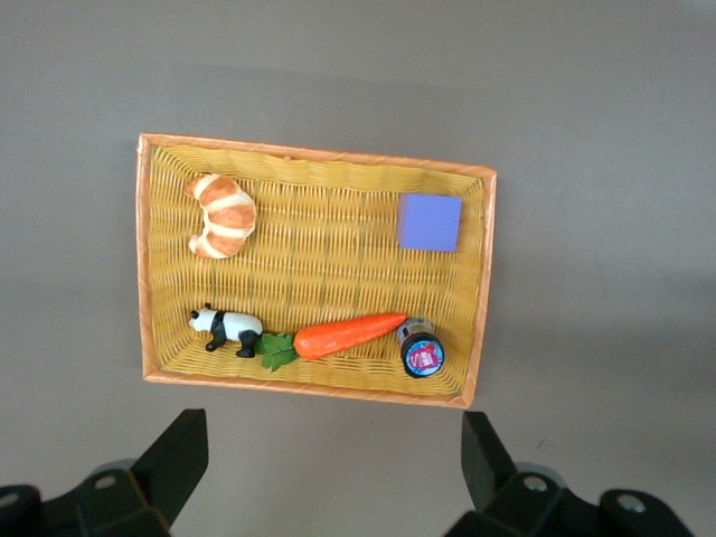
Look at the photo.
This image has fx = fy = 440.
what depth is pixel (449, 501) at
Answer in centimeters. Round it. Reply in plain English.

Along the camera's viewing axis, pixel (449, 501) is 62 cm out.

how far away is pixel (265, 267) from the camera in this shot
Answer in centimeters. Round it. Reply in plain English.

Pixel (265, 267) sits 55 cm from the camera.

Please compute the straight-line distance between pixel (449, 501) and pixel (383, 81). Answer in centimeters. Round it. Reply in plain English.

As the crow flies, pixel (449, 501) to pixel (383, 81) is 58 cm.

Is it more than 40 cm from the camera to pixel (169, 264)?

Yep

Please tell me the depth of pixel (383, 81) as seen from the camera. Answer in centimeters. Round it. Reply in plain English.

From where the picture was taken, pixel (383, 81) is about 52 cm away.

For this image, determine the depth of pixel (682, 403). Answer in centimeters. Round it. Reply in plain English.

Judging by eye, pixel (682, 403) is 60 cm from the camera.

